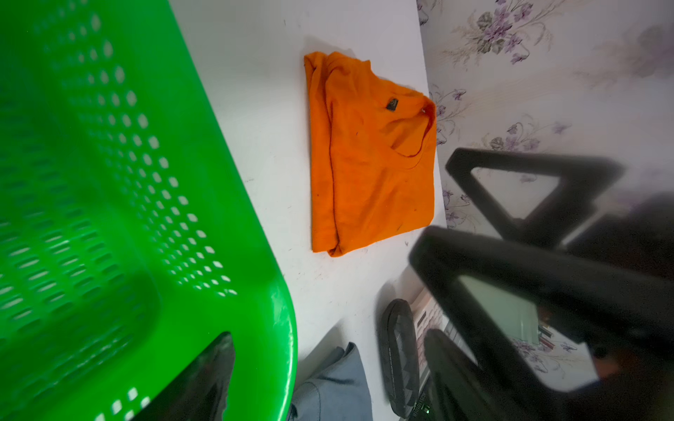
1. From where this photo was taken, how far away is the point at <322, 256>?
10.1 in
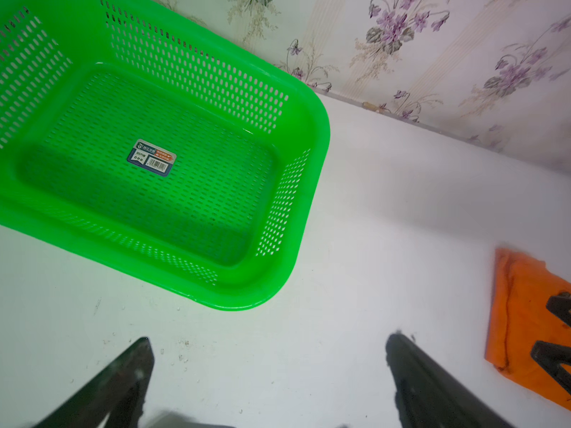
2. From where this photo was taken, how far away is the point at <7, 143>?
10.1 in
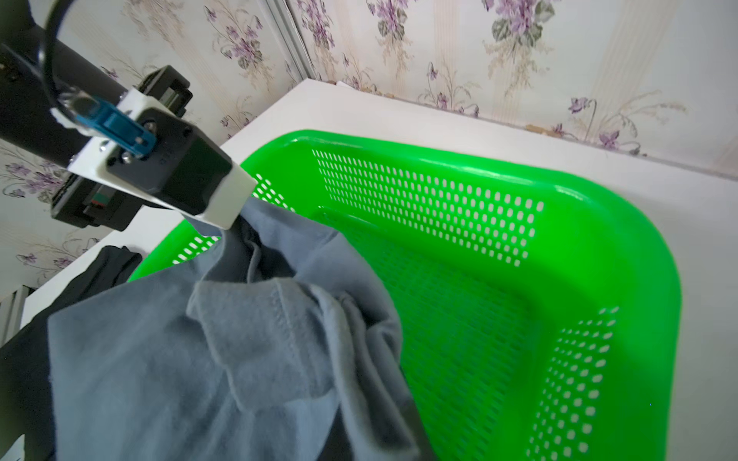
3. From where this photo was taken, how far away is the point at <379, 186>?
10.7 in
